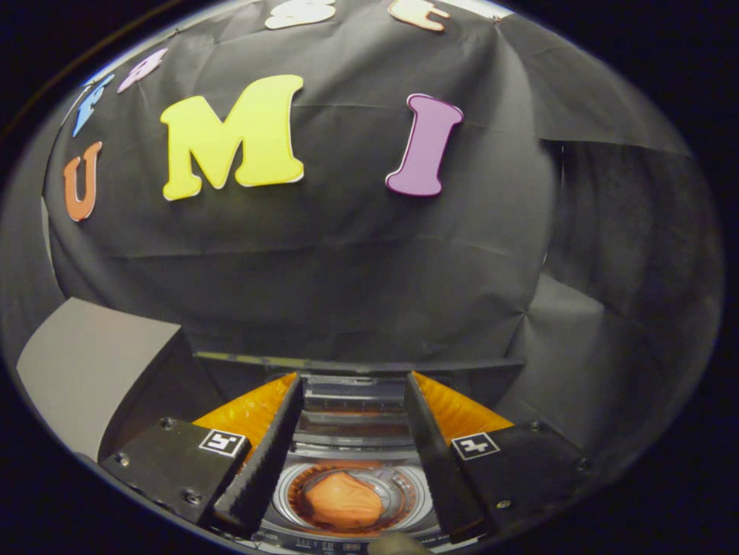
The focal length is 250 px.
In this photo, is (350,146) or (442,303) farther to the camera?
(442,303)

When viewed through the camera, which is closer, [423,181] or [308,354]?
[423,181]

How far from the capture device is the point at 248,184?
0.449 m

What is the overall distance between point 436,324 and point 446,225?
0.311 meters

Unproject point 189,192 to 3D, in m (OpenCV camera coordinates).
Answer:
(-0.414, -0.229, 0.428)

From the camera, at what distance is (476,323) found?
64.3 centimetres

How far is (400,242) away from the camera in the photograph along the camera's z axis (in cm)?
58.1

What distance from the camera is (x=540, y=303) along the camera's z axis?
55.0 cm

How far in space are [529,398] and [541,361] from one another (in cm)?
14.4

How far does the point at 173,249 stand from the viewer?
49.9cm

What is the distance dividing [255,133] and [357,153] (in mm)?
226

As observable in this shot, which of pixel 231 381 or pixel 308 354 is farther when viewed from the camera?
pixel 308 354

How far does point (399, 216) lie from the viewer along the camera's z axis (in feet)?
1.801

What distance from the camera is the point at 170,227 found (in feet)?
1.536

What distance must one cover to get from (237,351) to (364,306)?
0.443 m

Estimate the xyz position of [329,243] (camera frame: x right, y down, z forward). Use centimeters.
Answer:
(-9.0, -8.8, 55.6)

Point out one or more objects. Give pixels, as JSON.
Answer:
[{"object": "lid", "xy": [356, 364]}, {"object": "grey box", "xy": [94, 371]}, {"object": "small washing machine", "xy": [356, 401]}]

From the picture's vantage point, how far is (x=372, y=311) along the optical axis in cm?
65.8
